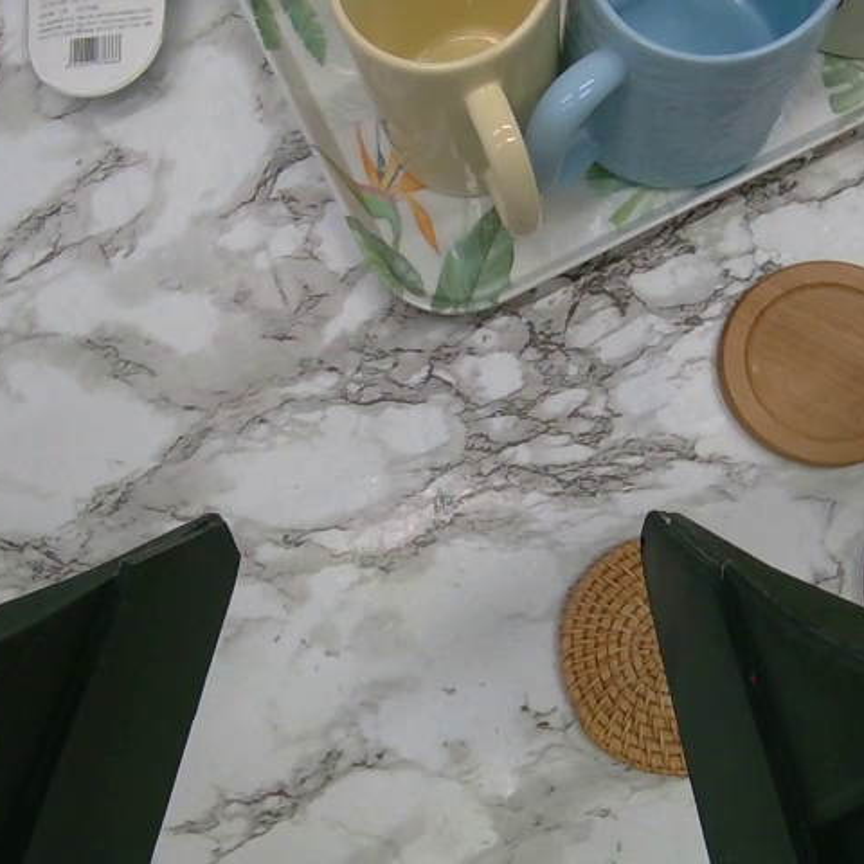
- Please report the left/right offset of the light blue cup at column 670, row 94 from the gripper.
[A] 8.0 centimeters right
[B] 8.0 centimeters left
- A
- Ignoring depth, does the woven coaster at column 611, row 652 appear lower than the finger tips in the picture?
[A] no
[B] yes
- B
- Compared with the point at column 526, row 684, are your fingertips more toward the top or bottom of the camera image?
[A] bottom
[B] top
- B
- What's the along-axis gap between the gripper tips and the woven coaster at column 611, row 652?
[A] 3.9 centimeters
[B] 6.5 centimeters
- A
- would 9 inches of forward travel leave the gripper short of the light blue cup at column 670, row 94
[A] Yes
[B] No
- B
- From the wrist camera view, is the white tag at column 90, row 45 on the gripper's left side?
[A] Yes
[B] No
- A
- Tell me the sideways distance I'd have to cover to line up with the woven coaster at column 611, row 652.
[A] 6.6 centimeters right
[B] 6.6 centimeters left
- A
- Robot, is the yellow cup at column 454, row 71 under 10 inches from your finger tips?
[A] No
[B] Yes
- B
